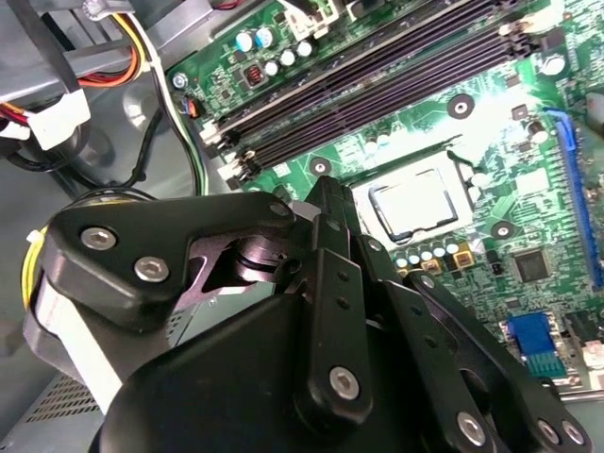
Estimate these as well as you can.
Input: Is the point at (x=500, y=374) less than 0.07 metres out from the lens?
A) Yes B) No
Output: B
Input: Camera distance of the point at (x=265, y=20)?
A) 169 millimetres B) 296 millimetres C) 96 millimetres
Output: A
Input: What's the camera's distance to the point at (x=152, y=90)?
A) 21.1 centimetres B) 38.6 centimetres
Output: A
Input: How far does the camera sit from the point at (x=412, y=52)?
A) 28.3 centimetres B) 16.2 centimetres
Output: B
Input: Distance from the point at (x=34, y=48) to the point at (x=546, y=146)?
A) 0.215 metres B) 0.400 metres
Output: A
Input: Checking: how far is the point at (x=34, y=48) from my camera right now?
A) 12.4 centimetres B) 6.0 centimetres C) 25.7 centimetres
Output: A
